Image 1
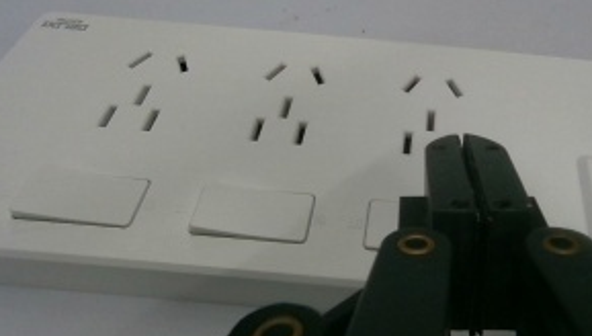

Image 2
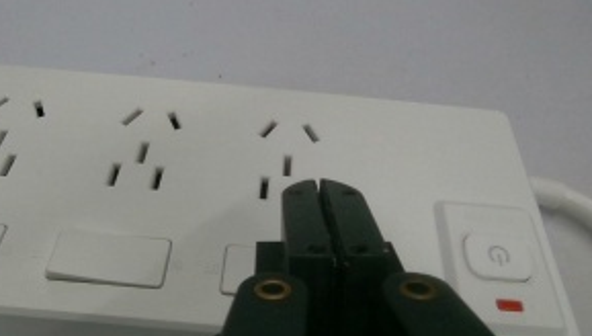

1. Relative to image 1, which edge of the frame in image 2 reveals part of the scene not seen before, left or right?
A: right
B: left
A
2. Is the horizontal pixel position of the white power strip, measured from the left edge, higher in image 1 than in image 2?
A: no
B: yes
B
